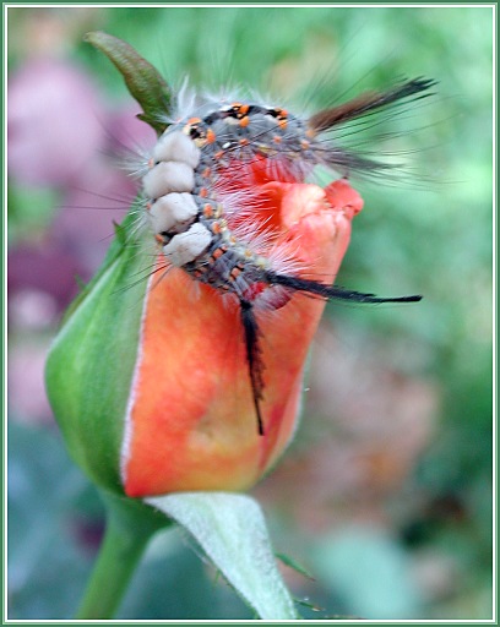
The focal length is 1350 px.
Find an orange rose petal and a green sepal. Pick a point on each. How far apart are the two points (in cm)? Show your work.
Orange rose petal: at (215, 365), depth: about 10.0 cm
Green sepal: at (99, 358), depth: about 9.9 cm
Offset in the image plane: about 0.8 cm
Depth offset = 10.0 - 9.9 = 0.1 cm
Straight-line distance = sqrt(offset in the image plane^2 + depth offset^2) = sqrt(0.8^2 + 0.1^2) = 0.8 cm
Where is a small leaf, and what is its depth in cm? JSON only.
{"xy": [234, 545], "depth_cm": 9.7}
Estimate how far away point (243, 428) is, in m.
0.103
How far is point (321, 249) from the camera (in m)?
0.095
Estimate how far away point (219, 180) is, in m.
0.097
